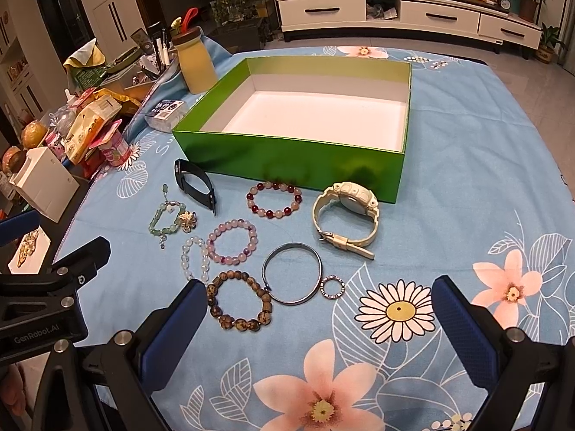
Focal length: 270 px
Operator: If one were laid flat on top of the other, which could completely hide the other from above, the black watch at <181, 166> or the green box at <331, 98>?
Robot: the green box
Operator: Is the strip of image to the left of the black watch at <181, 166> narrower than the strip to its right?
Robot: yes
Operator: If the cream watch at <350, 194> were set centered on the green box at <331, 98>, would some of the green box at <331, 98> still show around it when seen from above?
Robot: yes
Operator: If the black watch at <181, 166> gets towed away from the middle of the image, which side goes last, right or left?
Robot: right
